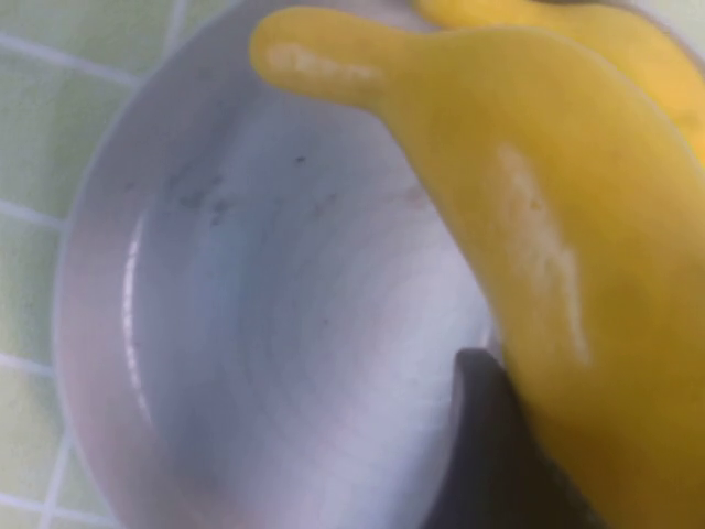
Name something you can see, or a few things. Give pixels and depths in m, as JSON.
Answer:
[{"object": "plate", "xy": [243, 287], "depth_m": 0.184}]

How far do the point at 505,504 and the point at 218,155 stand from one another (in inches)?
5.09

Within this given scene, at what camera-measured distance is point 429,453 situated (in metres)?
0.202

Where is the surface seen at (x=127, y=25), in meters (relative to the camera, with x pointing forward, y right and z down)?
(0.168, -0.056, -0.063)

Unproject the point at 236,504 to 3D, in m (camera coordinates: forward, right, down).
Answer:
(0.195, -0.033, 0.065)

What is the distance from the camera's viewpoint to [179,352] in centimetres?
18.5

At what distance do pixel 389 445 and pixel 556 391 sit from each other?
0.347 feet

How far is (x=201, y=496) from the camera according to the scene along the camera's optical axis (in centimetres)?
19.3

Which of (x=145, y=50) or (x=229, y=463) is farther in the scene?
(x=229, y=463)

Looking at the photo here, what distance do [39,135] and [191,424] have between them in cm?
8.6

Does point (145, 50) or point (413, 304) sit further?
point (413, 304)

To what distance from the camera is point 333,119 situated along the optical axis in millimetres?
180

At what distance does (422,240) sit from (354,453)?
0.217 feet

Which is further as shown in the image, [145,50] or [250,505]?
[250,505]

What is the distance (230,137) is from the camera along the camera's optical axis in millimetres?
177

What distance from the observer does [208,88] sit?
0.173m

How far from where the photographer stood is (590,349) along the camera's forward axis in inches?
3.88

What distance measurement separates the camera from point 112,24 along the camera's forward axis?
6.61 inches
